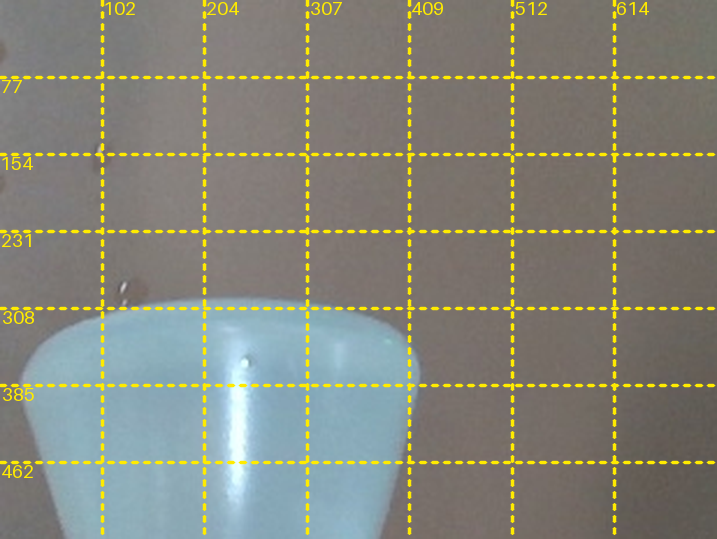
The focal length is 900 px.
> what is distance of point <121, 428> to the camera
I'd estimate 0.127 meters.
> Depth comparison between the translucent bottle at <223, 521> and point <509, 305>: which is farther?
Farther: point <509, 305>
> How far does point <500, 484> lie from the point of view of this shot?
Somewhere near 0.447 meters.
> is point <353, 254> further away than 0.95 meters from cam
nope
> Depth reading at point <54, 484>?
Point <54, 484> sits about 0.137 meters away.
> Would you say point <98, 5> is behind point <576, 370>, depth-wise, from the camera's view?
nope
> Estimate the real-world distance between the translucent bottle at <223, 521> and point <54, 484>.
Somewhere around 0.033 meters.
